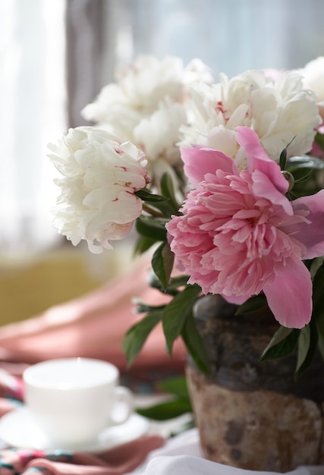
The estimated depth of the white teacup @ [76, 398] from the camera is 994 millimetres.
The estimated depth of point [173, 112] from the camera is 871 millimetres.
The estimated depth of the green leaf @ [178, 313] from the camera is 820 millimetres.
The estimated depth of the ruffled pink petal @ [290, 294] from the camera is 699 millimetres.
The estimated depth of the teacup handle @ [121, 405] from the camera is 1092 millimetres.
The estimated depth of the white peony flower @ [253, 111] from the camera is 751 millimetres.
